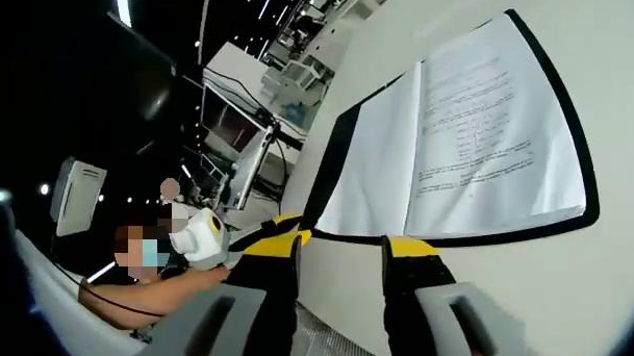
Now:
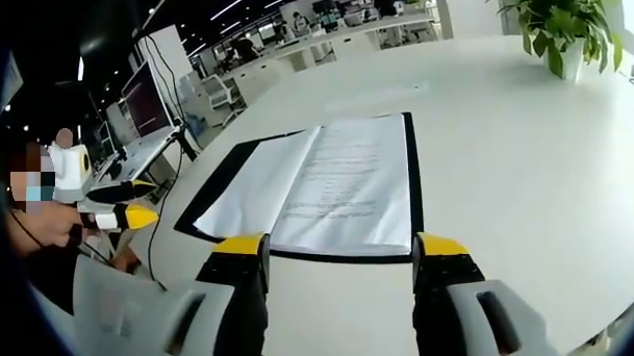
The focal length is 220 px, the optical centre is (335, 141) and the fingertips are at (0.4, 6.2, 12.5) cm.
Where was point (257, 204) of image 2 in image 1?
[381, 183]
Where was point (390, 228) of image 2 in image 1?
[561, 183]
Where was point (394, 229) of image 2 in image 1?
[565, 185]
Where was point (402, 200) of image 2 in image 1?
[562, 134]
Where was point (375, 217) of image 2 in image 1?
[537, 167]
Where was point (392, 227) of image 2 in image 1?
[563, 181]
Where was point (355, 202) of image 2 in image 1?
[504, 149]
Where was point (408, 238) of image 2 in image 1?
[582, 193]
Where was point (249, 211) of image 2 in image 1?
[373, 195]
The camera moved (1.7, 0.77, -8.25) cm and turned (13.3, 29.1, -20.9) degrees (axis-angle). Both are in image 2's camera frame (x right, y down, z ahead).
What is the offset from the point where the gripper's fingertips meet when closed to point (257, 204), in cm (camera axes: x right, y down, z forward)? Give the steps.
Match in image 1: (381, 183)
Lens distortion: too large to triangulate
Depth ≈ 34.1 cm
Right of the camera ≈ -13.1 cm
Down from the camera ≈ 10.5 cm
From the fingertips = (right, down, depth) - fingertips = (-13.1, 10.5, 34.1) - (0.4, 6.2, 12.5) = (-13.5, 4.3, 21.6) cm
Between the fingers? no
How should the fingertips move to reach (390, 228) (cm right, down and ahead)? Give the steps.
Match in image 1: (561, 183)
Lens distortion: too large to triangulate
Depth ≈ 22.4 cm
Right of the camera ≈ 6.1 cm
Down from the camera ≈ 9.6 cm
From the fingertips = (right, down, depth) - fingertips = (6.1, 9.6, 22.4) - (0.4, 6.2, 12.5) = (5.7, 3.4, 9.9) cm
Between the fingers? no
